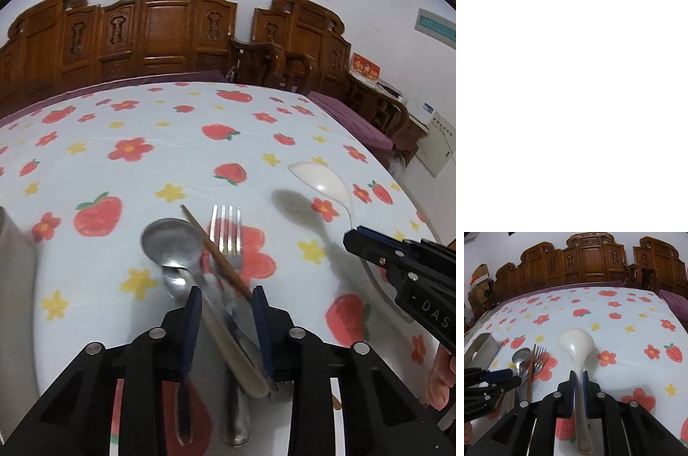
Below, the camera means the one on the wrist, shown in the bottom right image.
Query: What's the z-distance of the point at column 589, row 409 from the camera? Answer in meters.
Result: 0.066 m
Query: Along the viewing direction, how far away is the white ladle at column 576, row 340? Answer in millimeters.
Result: 141 mm
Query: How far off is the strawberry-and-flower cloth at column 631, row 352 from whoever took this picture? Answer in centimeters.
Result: 17.6 cm
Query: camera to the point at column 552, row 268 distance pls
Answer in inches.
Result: 39.8 in
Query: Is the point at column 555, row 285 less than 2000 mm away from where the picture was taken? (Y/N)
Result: Y
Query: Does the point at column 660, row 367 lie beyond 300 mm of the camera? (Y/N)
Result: N
